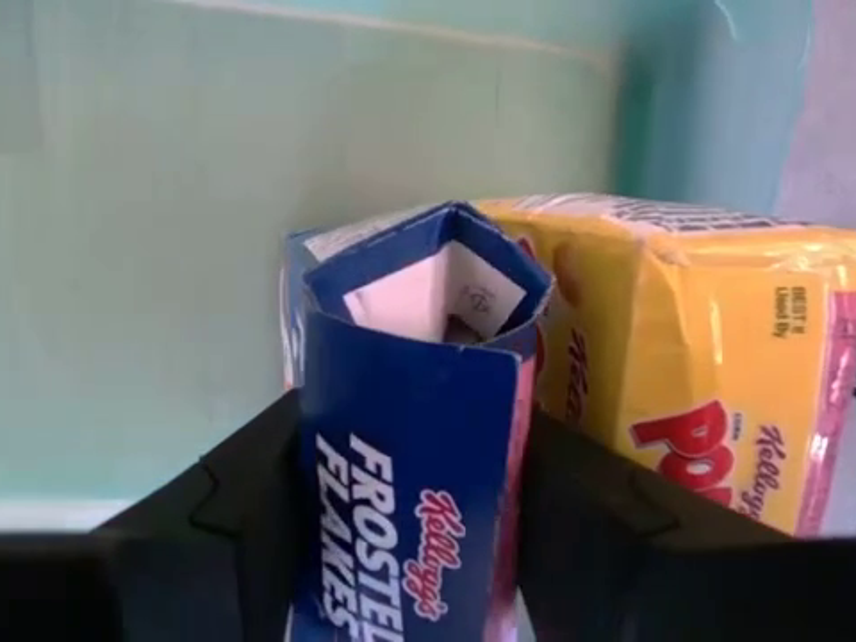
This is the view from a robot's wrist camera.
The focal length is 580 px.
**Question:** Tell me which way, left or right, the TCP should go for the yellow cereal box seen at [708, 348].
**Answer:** right

